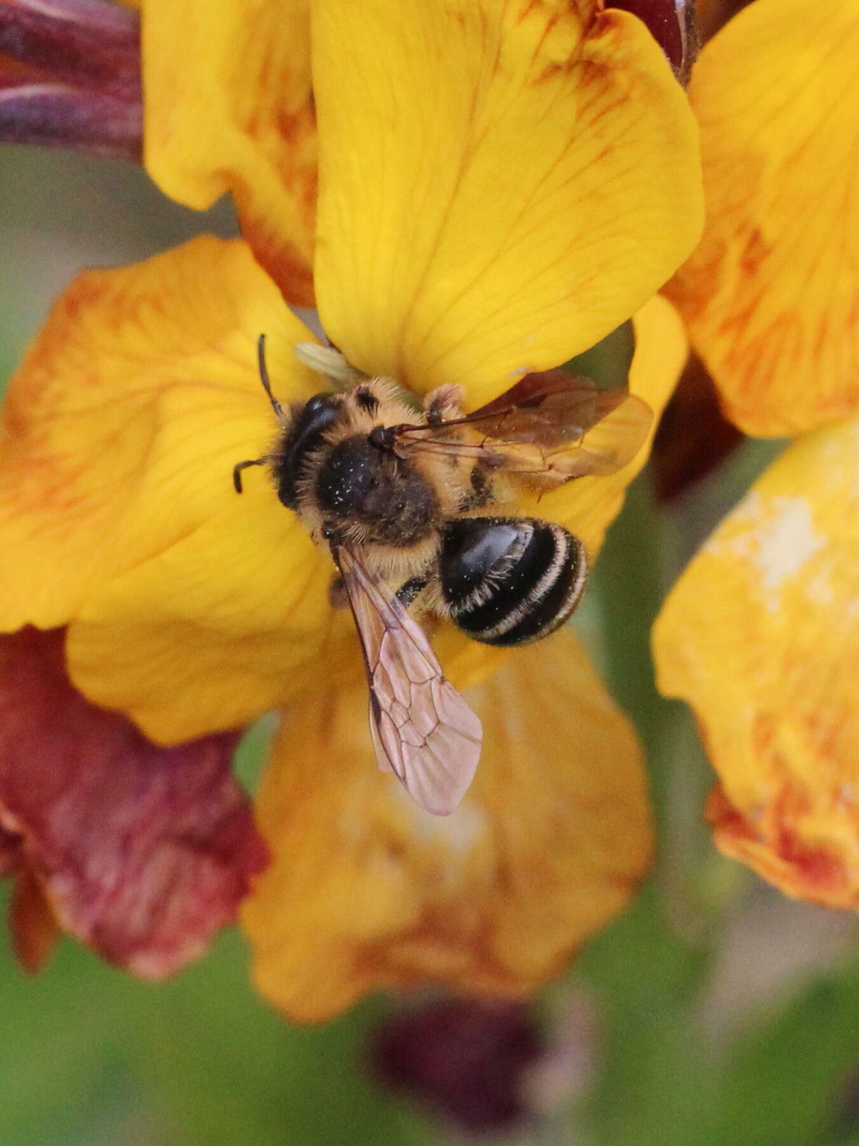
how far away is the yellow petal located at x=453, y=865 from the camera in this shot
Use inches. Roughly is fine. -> Depth: 3 inches.
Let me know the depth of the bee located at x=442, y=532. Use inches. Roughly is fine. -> The bee located at x=442, y=532 sits about 3 inches away.
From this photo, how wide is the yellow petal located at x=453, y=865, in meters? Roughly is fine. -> It's about 0.01 meters across.
